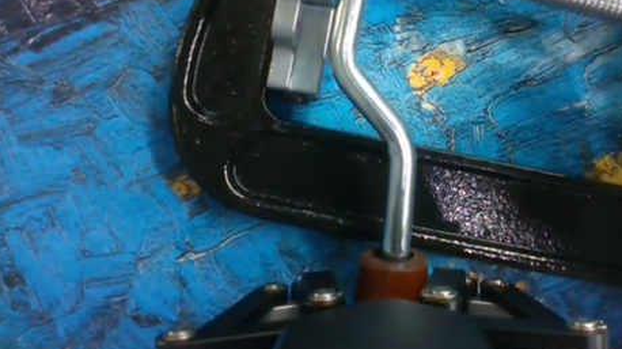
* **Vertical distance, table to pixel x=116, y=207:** 0 cm.
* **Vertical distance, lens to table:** 28 cm.
